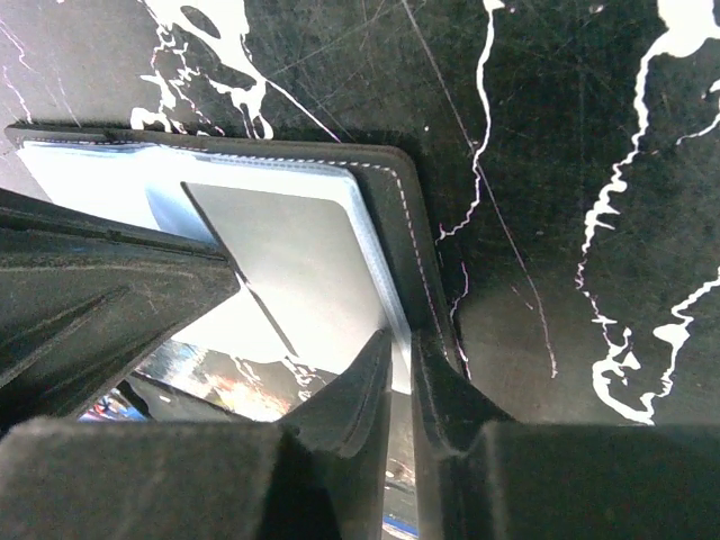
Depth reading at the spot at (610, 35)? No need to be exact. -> 7 centimeters.
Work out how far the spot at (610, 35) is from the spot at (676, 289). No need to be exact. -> 6 centimeters.
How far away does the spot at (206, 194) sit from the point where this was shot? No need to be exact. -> 14 centimeters.
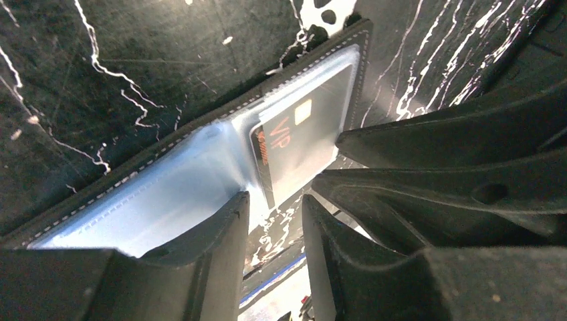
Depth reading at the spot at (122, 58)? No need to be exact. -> 7 centimeters.
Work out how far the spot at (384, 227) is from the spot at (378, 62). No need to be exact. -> 9 centimeters.
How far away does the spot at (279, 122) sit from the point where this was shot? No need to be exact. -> 12 centimeters.
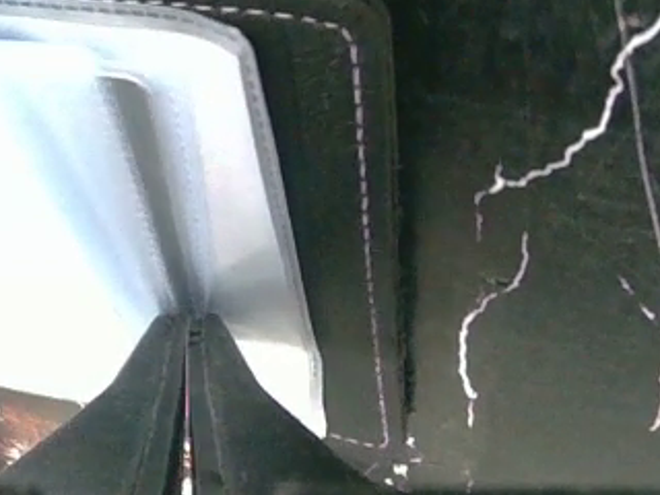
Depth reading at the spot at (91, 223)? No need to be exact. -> 13 centimeters.
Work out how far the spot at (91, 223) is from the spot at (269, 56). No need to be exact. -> 4 centimeters.
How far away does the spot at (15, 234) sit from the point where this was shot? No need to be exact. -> 13 centimeters.
